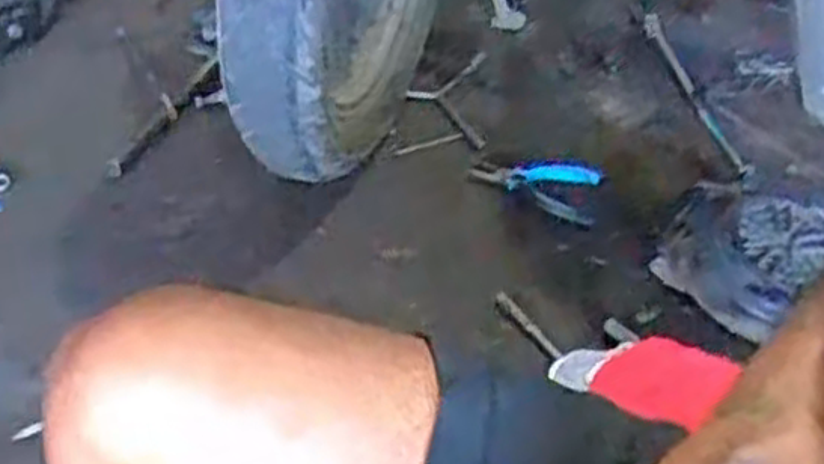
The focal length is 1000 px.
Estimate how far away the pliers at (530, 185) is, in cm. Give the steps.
Opposite edges: (470, 175), (589, 215)
True size across the view ~ 14.8 cm
Size in pixels = sqrt((589 - 470)**2 + (215 - 175)**2) = 126 px
Distance = focal length * true size / size in pixels = 1000 * 14.8 / 126 = 117.5 cm
